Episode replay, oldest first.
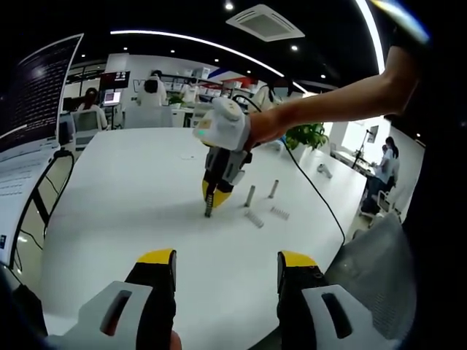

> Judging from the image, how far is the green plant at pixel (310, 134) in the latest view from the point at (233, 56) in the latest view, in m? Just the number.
5.34
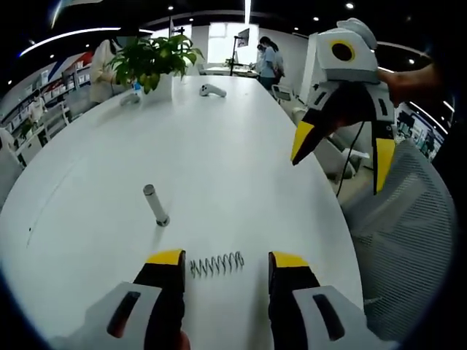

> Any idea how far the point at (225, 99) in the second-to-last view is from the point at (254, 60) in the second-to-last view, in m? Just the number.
5.09
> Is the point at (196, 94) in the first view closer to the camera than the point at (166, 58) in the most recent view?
no
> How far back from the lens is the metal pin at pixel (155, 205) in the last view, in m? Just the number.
0.14
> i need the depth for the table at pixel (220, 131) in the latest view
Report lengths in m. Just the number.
0.34
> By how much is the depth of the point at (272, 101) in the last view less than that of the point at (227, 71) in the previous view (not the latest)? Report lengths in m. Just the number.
4.36
